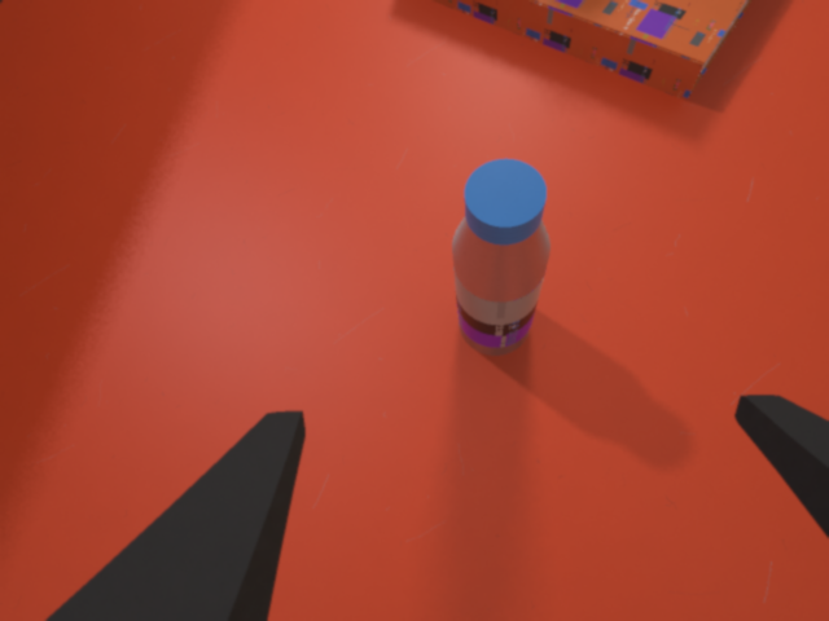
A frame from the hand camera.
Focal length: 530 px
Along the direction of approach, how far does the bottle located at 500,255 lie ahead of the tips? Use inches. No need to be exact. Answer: 5 in
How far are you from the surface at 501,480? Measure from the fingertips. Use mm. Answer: 208 mm
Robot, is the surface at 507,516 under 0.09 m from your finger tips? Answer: No
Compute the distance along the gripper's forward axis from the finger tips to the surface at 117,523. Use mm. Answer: 145 mm
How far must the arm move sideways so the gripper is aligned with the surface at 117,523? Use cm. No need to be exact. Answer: 18 cm left
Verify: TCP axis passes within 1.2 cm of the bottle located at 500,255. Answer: No
